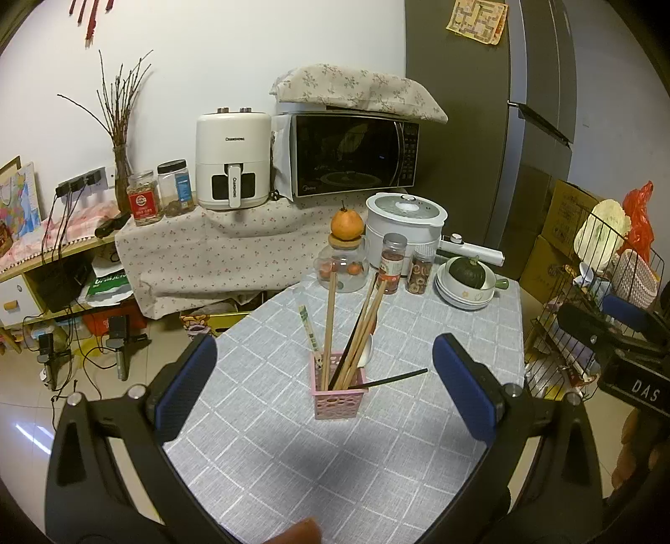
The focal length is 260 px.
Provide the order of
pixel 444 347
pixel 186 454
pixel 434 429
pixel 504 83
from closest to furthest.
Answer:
1. pixel 444 347
2. pixel 186 454
3. pixel 434 429
4. pixel 504 83

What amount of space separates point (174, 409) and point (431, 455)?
1.311ft

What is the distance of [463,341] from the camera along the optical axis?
1.614 ft

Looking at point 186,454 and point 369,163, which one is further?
point 369,163

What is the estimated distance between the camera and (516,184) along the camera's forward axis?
637mm

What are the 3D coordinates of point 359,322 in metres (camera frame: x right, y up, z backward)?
(0.049, -0.080, -0.346)

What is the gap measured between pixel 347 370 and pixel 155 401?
1.044 ft

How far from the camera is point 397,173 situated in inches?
31.92

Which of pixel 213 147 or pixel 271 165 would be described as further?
pixel 271 165

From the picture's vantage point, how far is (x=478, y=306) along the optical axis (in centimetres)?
55.2

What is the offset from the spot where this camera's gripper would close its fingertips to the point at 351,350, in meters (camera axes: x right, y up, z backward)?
(0.039, -0.086, -0.211)

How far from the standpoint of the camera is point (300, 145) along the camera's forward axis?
63.8cm

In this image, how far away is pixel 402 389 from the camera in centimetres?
40.5

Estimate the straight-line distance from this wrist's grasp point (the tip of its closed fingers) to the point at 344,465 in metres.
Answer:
0.308

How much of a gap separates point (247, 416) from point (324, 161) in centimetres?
64.9

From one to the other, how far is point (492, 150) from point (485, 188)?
14.2cm

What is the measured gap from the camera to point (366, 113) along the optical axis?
66.6 centimetres

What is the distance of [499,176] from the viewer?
683 millimetres

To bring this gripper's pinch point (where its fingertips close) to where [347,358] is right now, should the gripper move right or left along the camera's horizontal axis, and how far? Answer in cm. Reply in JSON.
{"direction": "right", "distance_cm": 3.4}

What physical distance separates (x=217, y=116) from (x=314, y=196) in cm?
38.0

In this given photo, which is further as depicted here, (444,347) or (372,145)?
(372,145)

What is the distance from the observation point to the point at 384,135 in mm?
717

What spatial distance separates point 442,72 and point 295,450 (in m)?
1.238

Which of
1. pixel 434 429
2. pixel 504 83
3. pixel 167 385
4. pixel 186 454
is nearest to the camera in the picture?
pixel 167 385

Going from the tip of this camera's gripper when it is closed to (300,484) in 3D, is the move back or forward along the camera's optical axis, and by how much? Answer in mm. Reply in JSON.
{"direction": "forward", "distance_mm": 131}

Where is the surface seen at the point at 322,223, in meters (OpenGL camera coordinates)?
(-0.004, 0.132, -0.845)

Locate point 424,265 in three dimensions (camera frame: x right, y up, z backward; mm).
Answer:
(248, -5, -598)
